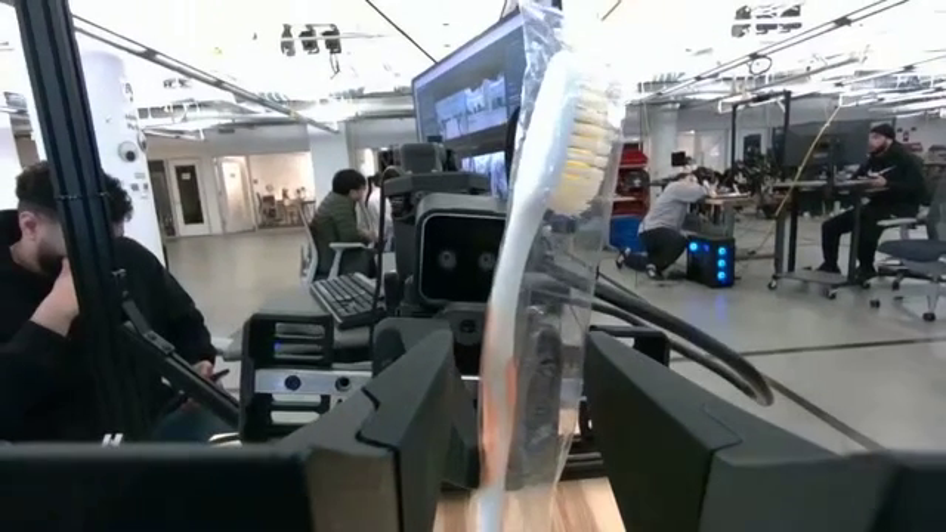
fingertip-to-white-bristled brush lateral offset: 0.3 in to the right
